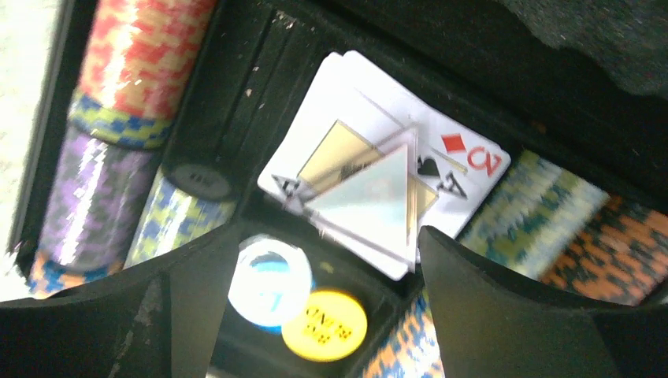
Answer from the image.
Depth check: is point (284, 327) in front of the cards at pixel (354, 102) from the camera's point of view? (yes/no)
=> No
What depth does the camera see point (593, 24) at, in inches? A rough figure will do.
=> 4 inches
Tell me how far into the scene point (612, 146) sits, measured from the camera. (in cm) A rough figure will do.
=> 13 centimeters
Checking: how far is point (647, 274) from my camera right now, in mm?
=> 145 millimeters
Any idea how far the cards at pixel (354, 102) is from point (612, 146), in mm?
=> 105 millimeters
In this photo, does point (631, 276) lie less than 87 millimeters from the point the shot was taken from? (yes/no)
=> No
